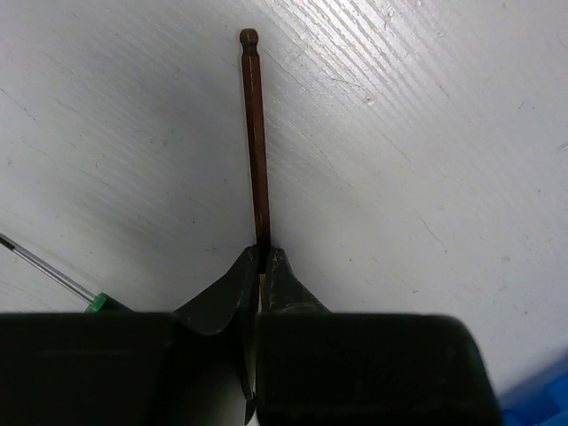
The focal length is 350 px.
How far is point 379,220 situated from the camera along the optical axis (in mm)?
145

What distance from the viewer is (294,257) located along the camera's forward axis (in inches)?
5.93

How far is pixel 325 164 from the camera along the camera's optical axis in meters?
0.132

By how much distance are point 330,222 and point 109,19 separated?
0.104 meters

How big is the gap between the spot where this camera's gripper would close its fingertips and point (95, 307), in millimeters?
78

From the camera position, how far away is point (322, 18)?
0.109 meters

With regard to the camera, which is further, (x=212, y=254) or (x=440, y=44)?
(x=212, y=254)

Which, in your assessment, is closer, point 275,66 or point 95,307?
point 275,66

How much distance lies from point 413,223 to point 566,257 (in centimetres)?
8.1

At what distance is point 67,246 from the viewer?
0.141 meters

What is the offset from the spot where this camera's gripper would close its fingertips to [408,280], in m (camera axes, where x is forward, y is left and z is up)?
(0.011, -0.066, -0.013)

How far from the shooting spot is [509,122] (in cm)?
12.9

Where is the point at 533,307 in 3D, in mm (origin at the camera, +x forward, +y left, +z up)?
(174, -130, -46)

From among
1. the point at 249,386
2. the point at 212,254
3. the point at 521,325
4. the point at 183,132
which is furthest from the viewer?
the point at 521,325

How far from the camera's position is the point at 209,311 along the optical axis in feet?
0.263

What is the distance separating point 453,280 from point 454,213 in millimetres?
36

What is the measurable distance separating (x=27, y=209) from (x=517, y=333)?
0.781 feet

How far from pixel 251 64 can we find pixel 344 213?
2.64 inches

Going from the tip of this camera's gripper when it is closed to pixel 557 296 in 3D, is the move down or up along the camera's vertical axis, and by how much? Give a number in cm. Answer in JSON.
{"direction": "down", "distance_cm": 2.3}

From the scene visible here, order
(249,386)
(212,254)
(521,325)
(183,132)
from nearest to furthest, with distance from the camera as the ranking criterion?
(249,386), (183,132), (212,254), (521,325)

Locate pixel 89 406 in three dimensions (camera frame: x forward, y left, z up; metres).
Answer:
(0.029, 0.016, -0.016)

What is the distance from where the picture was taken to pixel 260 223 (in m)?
0.139

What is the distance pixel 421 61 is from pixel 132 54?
95 millimetres

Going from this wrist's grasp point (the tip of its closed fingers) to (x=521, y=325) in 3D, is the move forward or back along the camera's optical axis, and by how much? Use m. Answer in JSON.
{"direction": "forward", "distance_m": 0.031}

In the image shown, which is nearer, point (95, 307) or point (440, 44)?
point (440, 44)

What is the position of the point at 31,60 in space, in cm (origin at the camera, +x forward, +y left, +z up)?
(10.9, 7.8, 4.9)

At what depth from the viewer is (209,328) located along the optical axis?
66mm
